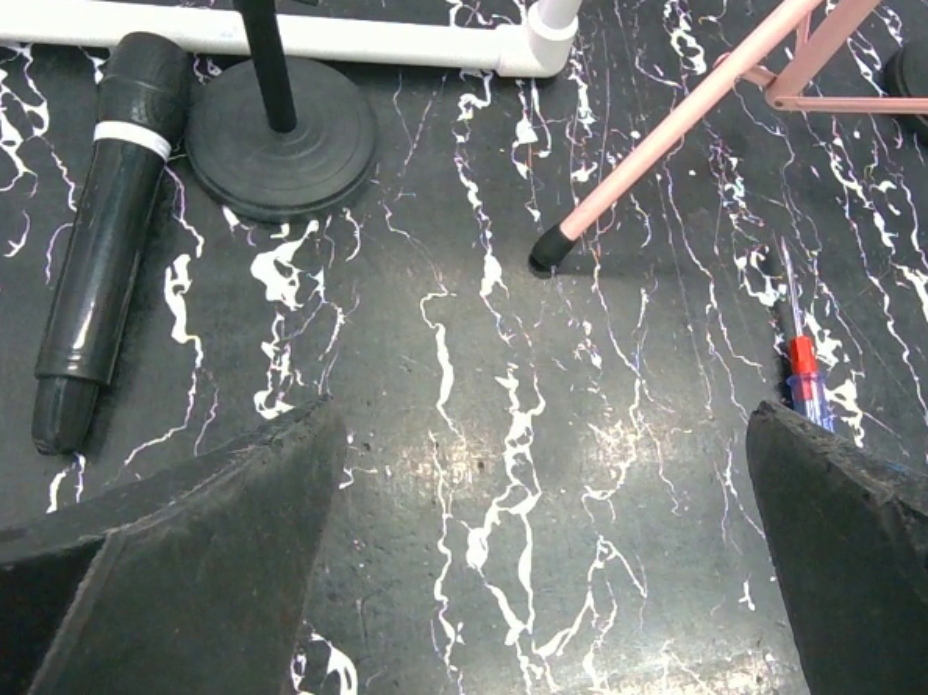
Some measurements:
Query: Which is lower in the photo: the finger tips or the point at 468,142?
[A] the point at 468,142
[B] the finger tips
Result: B
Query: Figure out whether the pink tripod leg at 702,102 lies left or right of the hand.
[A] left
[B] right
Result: B
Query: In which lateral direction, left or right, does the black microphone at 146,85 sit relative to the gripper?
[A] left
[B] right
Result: A
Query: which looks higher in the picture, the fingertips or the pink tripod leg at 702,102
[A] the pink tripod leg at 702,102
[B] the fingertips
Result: A
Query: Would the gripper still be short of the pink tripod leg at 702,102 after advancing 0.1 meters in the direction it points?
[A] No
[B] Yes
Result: B
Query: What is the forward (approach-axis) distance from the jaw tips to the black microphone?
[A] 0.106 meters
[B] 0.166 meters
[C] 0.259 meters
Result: C
